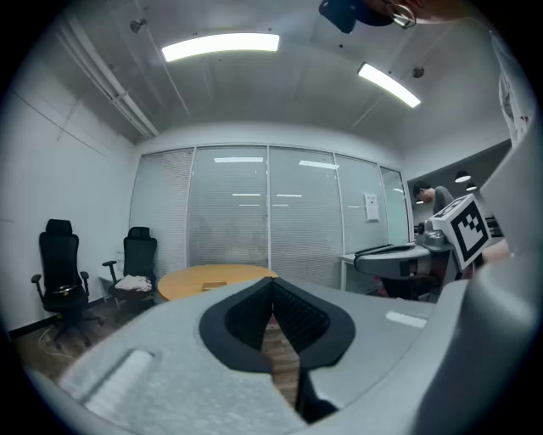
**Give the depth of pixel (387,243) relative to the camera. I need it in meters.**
1.890 m.

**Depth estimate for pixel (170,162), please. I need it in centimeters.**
157.2 cm.

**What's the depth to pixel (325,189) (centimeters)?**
182.3 cm.

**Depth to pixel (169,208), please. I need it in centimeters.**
149.6 cm.

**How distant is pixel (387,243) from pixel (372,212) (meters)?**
0.694 m.

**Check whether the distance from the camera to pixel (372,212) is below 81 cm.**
No.

